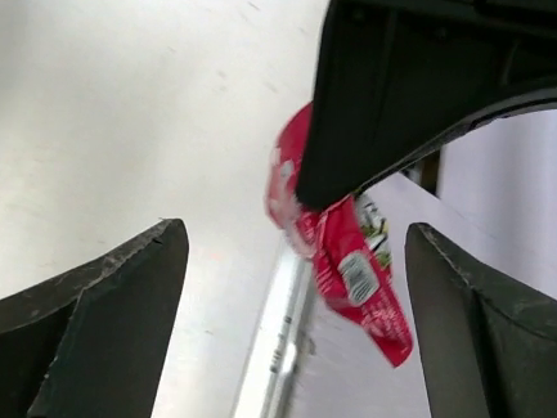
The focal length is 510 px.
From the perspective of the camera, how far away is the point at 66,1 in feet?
1.36

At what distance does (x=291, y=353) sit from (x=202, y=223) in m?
0.13

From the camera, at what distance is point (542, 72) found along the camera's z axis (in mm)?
142

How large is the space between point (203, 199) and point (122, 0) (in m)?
0.19

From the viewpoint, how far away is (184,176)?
41.7 centimetres

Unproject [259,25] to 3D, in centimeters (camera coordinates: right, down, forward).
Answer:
(-1.9, -18.9, 51.0)

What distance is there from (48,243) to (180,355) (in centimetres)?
12.0

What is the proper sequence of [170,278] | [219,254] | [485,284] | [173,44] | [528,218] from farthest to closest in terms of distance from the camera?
[528,218] > [173,44] > [219,254] > [170,278] > [485,284]

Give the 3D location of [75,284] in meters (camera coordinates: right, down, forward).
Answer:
(-0.038, 0.014, 0.098)

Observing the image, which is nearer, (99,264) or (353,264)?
(99,264)

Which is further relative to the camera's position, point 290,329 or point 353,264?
point 290,329

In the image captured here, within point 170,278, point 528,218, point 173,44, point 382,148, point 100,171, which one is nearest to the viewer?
point 170,278

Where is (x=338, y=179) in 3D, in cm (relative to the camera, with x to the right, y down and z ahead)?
(2.2, -1.1, 18.4)

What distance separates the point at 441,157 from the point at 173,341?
0.38 meters

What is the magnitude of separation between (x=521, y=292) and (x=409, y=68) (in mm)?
99

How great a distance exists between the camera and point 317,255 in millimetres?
184

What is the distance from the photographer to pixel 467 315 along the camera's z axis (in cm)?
8.9

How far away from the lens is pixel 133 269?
11.2cm

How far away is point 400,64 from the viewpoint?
166 millimetres

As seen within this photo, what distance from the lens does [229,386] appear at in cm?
38.1

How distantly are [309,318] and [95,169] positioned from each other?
20.7cm

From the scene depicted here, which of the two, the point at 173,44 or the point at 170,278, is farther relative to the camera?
the point at 173,44

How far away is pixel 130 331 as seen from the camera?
11.2 centimetres
